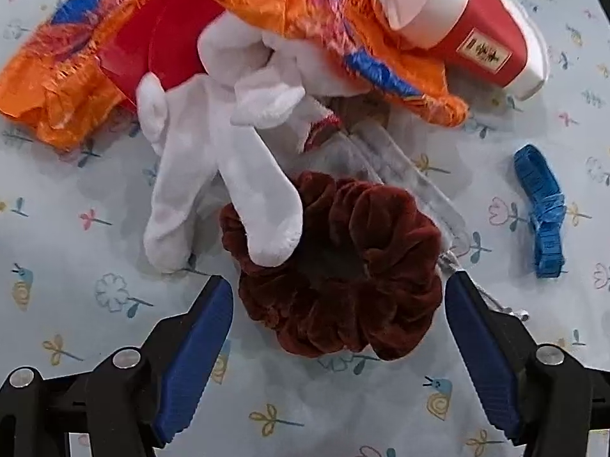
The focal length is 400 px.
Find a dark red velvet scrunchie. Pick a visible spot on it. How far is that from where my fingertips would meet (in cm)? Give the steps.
Where the fingertips would meet: at (335, 277), depth ≈ 13.1 cm
Dark red velvet scrunchie: at (386, 311), depth ≈ 12.1 cm
Ahead = object depth − fingertip depth = 12.1 − 13.1 = -1.0 cm
Right of the fingertips ≈ 1.6 cm
Down from the fingertips ≈ 0.9 cm
Total distance = √(ahead² + right² + down²) = √((-1.0)² + 1.6² + 0.9²) = 2.1 cm
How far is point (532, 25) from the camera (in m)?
0.199
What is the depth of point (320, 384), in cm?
14.6
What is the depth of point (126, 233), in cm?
15.5
